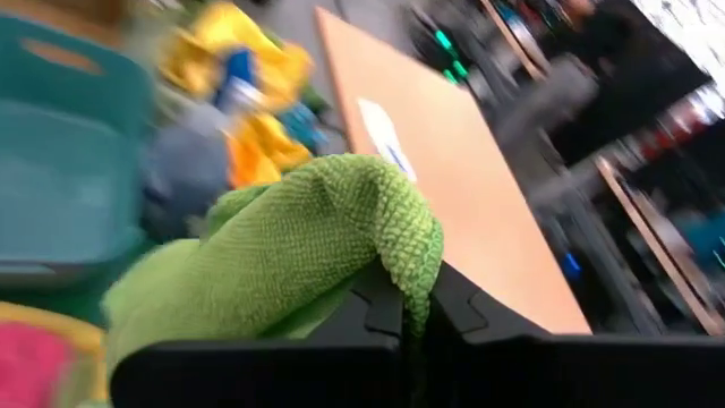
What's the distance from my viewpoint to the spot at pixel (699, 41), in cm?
269.8 cm
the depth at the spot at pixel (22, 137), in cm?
43.6 cm
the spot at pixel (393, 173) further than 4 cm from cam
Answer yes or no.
yes
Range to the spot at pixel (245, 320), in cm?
10.1 cm
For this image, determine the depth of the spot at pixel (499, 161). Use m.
1.287 m
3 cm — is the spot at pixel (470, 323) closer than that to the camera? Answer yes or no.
no
